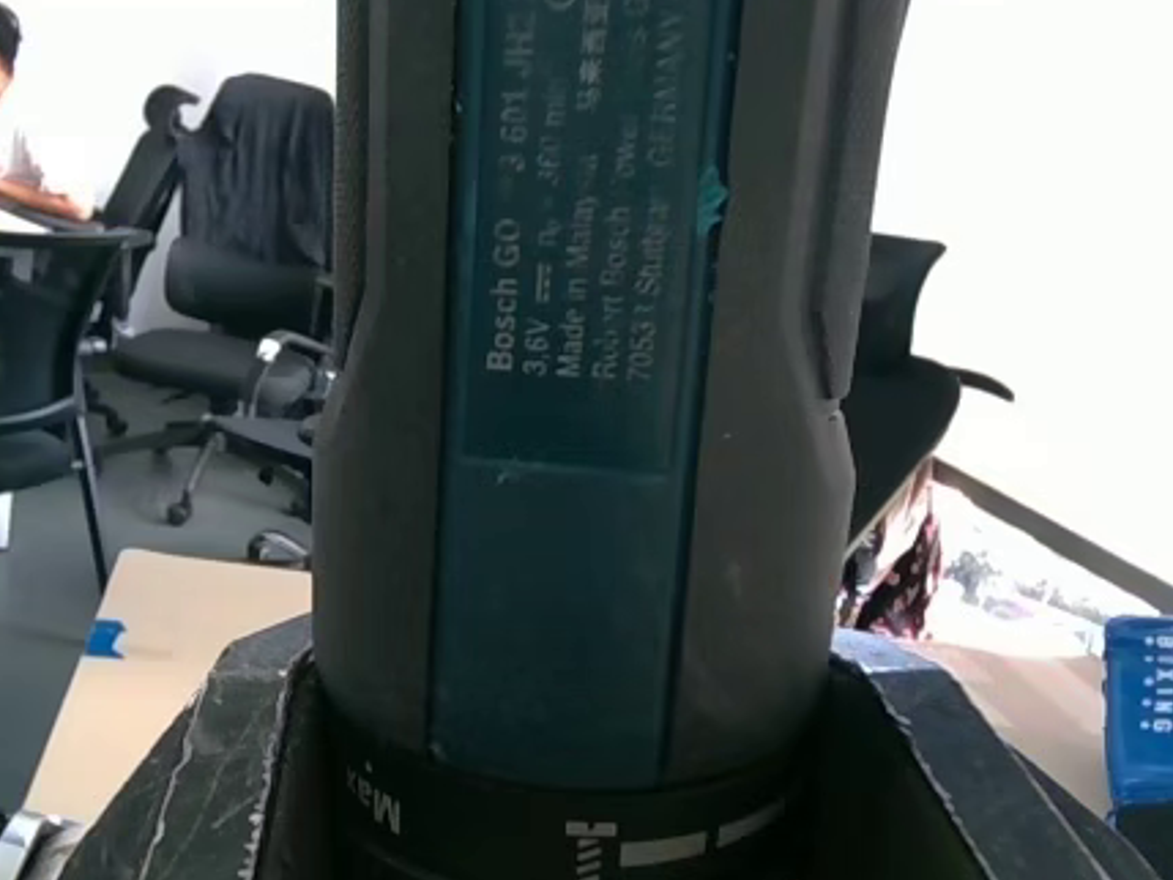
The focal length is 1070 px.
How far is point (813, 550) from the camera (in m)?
0.069
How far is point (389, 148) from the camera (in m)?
0.063
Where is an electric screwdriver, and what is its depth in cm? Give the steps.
Position in the image: (583, 482)
Endpoints: (315, 489), (845, 513)
Size in the image = sqrt((845 - 315)^2 + (513 - 489)^2) = 531 px
True size ≈ 3.5 cm
Depth = focal length * true size / size in the image = 1070 * 3.5 / 531 = 7.1 cm
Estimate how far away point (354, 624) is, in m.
0.072
